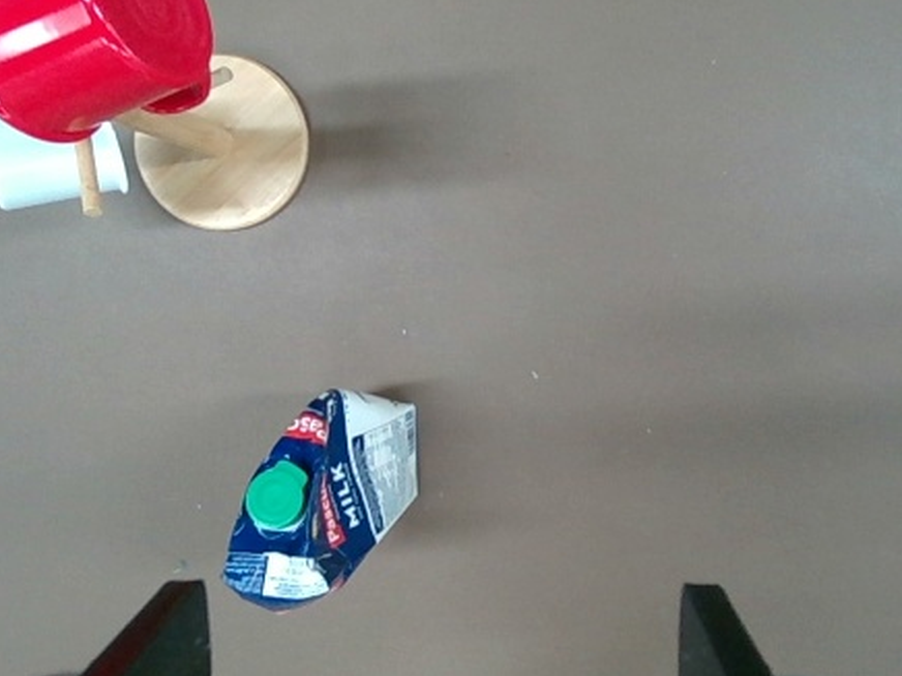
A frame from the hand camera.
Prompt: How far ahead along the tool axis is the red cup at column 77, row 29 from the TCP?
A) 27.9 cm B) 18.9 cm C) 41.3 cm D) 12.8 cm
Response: D

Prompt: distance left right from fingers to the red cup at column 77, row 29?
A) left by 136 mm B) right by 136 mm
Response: A

